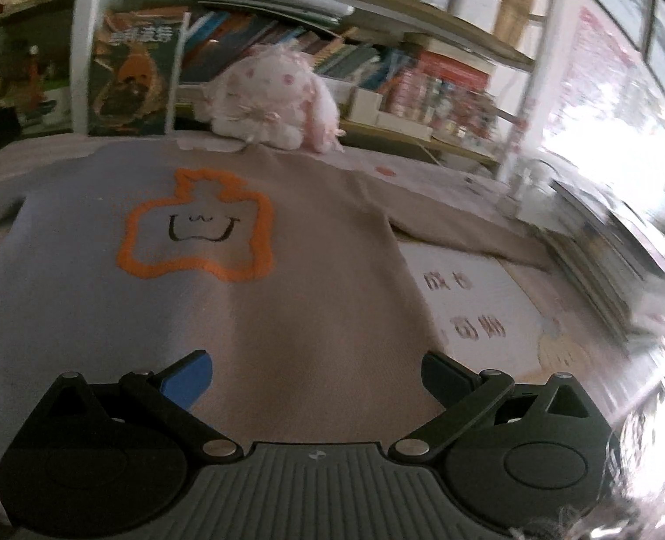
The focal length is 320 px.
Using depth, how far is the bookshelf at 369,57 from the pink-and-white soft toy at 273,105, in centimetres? 27.9
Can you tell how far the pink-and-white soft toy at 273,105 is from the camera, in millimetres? 460
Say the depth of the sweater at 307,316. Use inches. 9.0
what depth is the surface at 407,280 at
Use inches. 11.1
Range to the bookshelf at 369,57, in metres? 0.577
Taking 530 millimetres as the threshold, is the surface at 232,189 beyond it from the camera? no
